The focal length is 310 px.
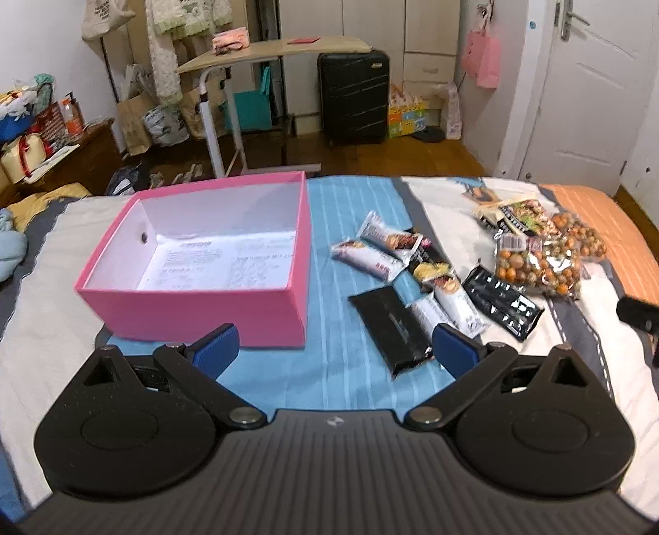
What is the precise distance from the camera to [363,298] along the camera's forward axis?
1.282ft

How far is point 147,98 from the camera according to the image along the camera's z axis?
4.163 feet

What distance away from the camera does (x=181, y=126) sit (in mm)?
1390

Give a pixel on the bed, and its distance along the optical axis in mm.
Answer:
(342, 214), 523 mm

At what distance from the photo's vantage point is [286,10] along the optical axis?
118.1 centimetres

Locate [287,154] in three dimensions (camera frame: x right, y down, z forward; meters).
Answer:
(-0.246, -0.533, 1.585)

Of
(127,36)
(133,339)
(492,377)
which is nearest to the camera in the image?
(492,377)

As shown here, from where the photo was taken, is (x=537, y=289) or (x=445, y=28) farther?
(x=445, y=28)

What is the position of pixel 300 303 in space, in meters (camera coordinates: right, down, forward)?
(-0.034, 0.051, 0.311)

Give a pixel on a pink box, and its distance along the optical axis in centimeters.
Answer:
(198, 264), 45.0 centimeters

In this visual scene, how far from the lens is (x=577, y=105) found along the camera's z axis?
0.992 m

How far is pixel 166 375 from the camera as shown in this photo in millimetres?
76

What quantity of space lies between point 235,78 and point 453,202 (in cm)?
154.9

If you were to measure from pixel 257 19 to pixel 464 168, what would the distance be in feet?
4.868

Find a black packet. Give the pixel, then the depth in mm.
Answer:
[391,329], 353 mm

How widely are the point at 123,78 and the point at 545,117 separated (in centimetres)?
224.3

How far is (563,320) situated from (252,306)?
408 millimetres

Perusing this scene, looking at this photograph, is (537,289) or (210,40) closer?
(537,289)

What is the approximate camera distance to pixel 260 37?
1.495 meters

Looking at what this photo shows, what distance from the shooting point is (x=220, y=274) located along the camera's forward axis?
0.433 m
